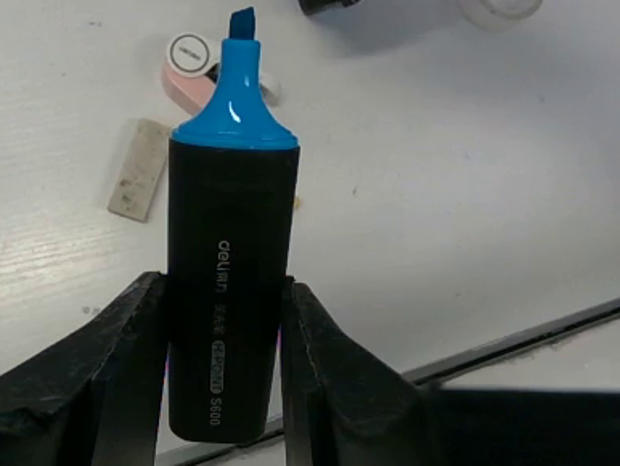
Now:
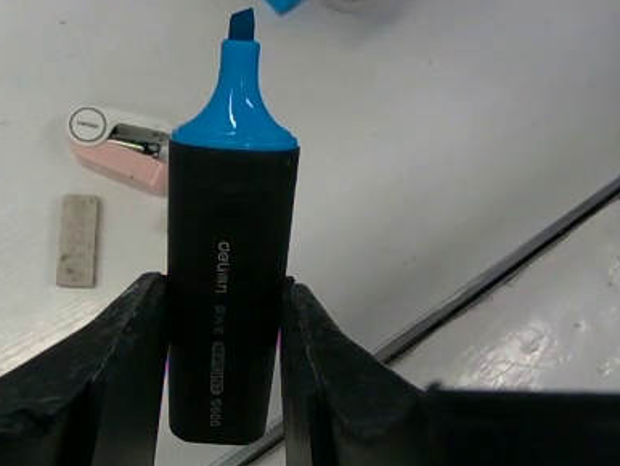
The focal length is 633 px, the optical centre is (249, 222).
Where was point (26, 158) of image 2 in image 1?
[112, 68]
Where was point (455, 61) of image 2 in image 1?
[566, 107]
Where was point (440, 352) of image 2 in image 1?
hidden
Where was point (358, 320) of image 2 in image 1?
[397, 337]
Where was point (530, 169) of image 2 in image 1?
[607, 239]
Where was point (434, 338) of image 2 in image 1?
[466, 378]
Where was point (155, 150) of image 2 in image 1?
hidden
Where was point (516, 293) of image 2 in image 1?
[558, 358]
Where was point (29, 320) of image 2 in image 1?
[68, 236]
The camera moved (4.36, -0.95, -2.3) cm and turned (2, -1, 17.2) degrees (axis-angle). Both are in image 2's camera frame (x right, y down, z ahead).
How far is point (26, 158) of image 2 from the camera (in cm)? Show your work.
Same point in image 1: (112, 68)
Lens distortion: small
With the camera's turn undone = (112, 68) rotated by (-2, 1, -17.2) degrees = (89, 137)
Shift in x = 89 - 26 = 63 px
Pixels from centre = 89 - 249 = -160 px
Depth = (focal length · move right - pixels from centre · move ahead) / shift = (633 · 4.36 - (-160) · (-2.3)) / 63 = (2759.88 - 368) / 63 = 2391.88 / 63 = 38.0 cm
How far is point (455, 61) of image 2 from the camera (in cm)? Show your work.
Same point in image 1: (566, 107)
Lens distortion: small
With the camera's turn undone = (566, 107) rotated by (-2, 1, -17.2) degrees = (532, 39)
Shift in x = 532 - 455 = 77 px
Pixels from centre = 532 - 249 = 283 px
Depth = (focal length · move right - pixels from centre · move ahead) / shift = (633 · 4.36 - 283 · (-2.3)) / 77 = (2759.88 - (-650.9)) / 77 = 3410.78 / 77 = 44.3 cm
